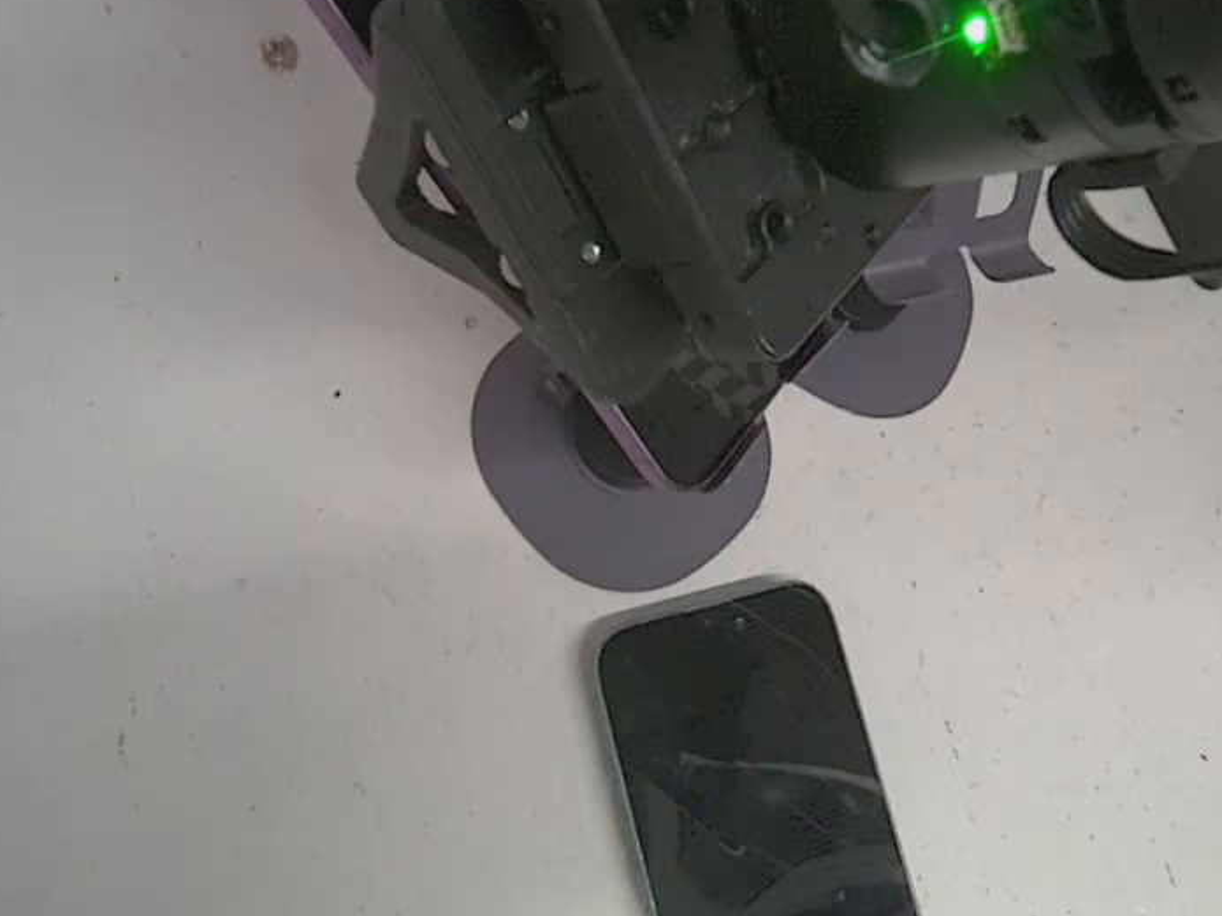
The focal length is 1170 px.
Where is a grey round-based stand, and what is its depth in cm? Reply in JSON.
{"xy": [618, 531], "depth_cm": 33.5}
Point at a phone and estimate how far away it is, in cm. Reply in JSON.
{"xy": [781, 890], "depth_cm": 31.3}
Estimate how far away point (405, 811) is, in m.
0.295
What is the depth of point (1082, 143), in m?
0.144
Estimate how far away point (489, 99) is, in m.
0.166
